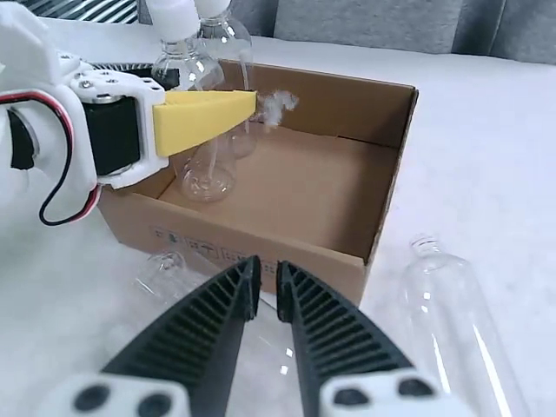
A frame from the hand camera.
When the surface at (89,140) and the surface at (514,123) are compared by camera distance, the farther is the surface at (514,123).
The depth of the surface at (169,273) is 26.0 centimeters.
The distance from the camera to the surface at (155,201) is 22.3 centimeters.
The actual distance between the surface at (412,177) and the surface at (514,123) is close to 12.3 centimeters.
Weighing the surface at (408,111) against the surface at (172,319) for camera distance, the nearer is the surface at (172,319).
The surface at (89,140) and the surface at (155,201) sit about 6.0 centimeters from each other.
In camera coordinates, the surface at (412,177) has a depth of 30.7 centimeters.
